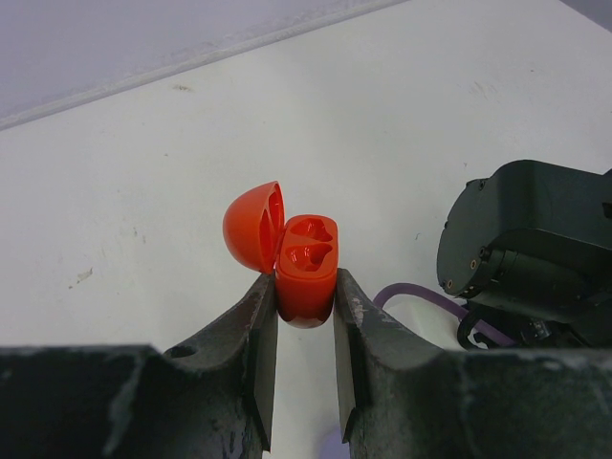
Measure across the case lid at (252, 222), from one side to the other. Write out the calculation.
Real span ≈ 2.2 cm
Opposite edges: (224, 215), (283, 230)
Apparent span = √((283 − 224)² + (230 − 215)²) = 61 px
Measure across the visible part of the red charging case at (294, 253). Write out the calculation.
Real span ≈ 4.7 cm
Opposite edges: (246, 192), (332, 300)
Apparent span = √((332 − 246)² + (300 − 192)²) = 138 px
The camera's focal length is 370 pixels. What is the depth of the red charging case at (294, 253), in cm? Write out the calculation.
Depth = focal length × real span ÷ apparent span = 370 × 4.7 ÷ 138 = 12.6 cm
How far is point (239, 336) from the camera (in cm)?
8.4
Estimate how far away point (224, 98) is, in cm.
51.6
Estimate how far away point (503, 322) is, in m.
0.232
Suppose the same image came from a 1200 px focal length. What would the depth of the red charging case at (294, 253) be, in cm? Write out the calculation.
Depth = focal length × real span ÷ apparent span = 1200 × 4.7 ÷ 138 = 40.9 cm
